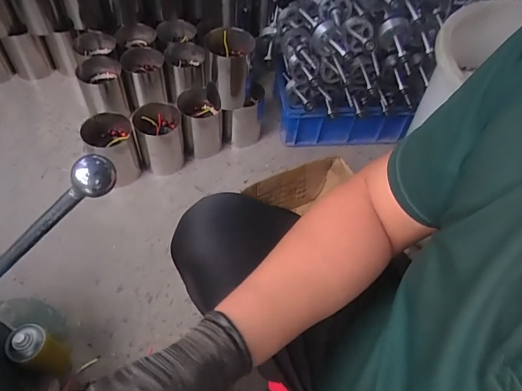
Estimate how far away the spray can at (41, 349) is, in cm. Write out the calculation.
Edge pixels: (7, 336), (71, 367)
Physical span ≈ 13.2 cm
Apparent span = √((71 - 7)² + (367 - 336)²) = 71 px
Focal length ≈ 400 px
Depth = focal length · physical span / apparent span = 400 · 13.2 / 71 = 74.4 cm
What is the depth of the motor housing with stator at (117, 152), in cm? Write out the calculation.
Edge pixels: (102, 113), (119, 187)
Physical span ≈ 19.9 cm
Apparent span = √((119 - 102)² + (187 - 113)²) = 76 px
Depth = focal length · physical span / apparent span = 400 · 19.9 / 76 = 104.7 cm
